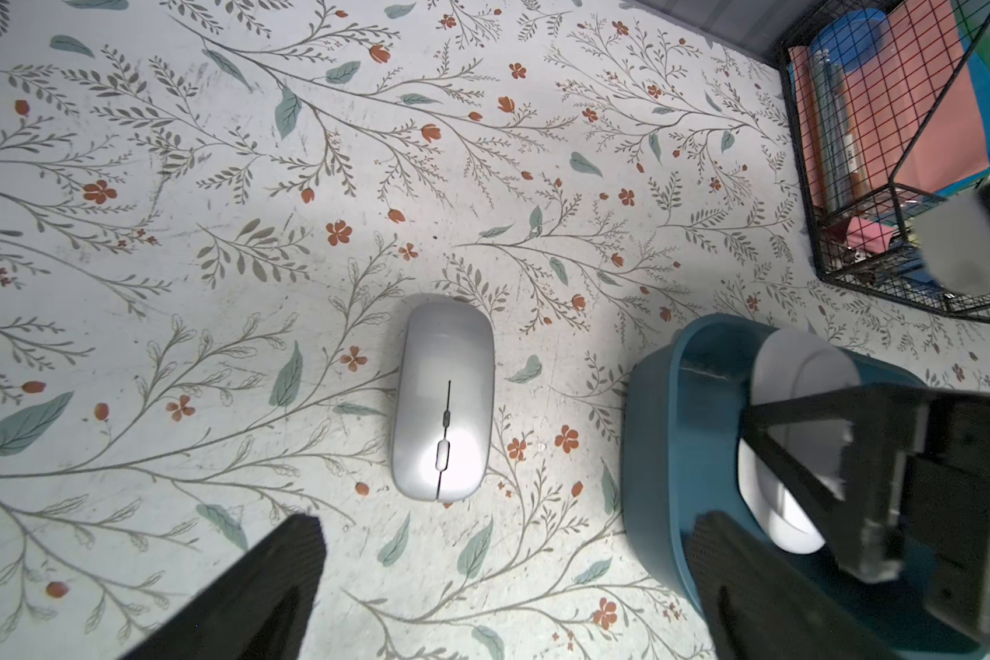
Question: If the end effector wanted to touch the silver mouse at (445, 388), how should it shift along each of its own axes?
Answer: Left by 31 millimeters; down by 50 millimeters; forward by 117 millimeters.

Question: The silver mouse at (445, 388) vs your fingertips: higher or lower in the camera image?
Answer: Higher.

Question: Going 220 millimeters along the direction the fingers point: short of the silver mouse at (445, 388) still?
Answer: No.

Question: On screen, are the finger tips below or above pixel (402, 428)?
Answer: Below.

